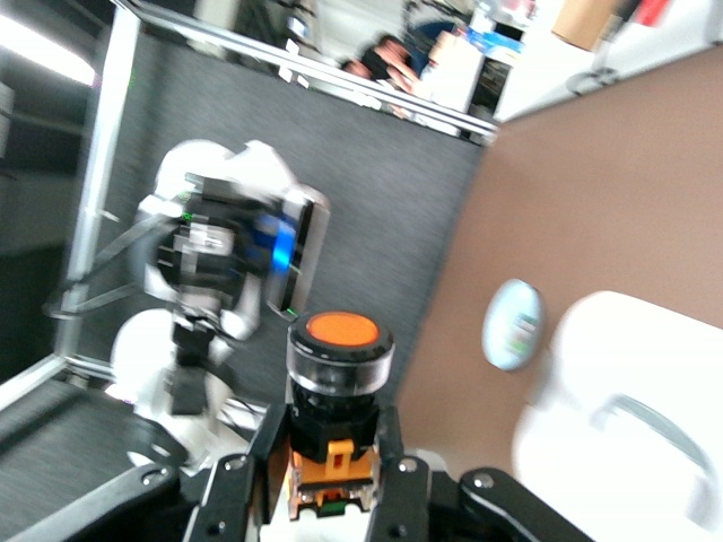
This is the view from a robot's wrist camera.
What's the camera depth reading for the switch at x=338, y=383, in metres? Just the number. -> 0.134
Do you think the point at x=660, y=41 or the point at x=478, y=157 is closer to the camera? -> point at x=660, y=41
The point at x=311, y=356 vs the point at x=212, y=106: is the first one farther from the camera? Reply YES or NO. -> NO
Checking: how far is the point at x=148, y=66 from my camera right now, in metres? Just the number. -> 1.416
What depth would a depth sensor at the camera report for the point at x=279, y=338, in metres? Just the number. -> 1.593
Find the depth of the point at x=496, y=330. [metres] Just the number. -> 0.947
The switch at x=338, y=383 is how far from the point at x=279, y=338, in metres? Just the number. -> 1.503
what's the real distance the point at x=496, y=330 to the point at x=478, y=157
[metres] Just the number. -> 0.762
